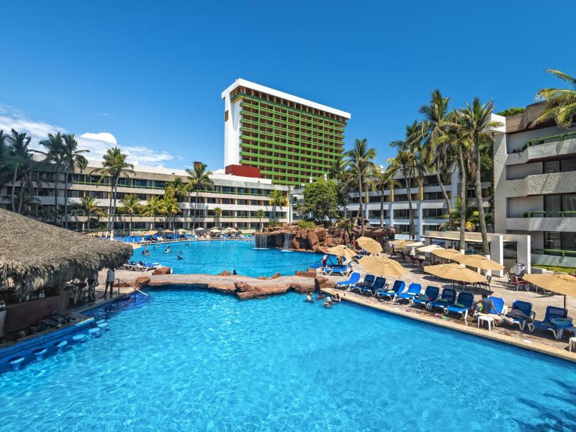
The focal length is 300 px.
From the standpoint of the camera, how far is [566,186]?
24075 mm

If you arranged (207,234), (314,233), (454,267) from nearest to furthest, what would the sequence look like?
1. (454,267)
2. (314,233)
3. (207,234)

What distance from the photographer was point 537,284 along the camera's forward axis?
13.5 metres

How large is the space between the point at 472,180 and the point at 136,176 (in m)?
60.8

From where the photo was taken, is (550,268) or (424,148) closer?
(550,268)

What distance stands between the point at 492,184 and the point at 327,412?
3444cm

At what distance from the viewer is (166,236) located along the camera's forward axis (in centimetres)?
5885

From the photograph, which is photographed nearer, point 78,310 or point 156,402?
point 156,402

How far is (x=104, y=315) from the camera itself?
15.1 metres

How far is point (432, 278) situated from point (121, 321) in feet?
69.5

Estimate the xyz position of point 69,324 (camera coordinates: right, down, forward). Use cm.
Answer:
(-998, 494, 1317)

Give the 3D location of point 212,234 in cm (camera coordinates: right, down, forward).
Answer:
(-1642, 412, 6401)

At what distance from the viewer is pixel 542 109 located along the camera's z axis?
26.6 metres

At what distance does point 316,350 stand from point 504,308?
969 cm

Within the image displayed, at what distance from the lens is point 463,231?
25.9m

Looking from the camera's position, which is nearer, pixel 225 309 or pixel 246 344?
pixel 246 344

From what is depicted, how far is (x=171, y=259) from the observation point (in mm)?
37582

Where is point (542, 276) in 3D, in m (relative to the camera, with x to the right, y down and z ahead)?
(11.19, 2.69, 13.79)

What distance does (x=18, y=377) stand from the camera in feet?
31.5

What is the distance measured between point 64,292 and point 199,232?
5276 cm

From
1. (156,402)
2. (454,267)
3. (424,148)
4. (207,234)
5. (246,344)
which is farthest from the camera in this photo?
(207,234)

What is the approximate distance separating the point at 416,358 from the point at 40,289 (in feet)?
55.4

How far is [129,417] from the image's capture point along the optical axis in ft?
26.6
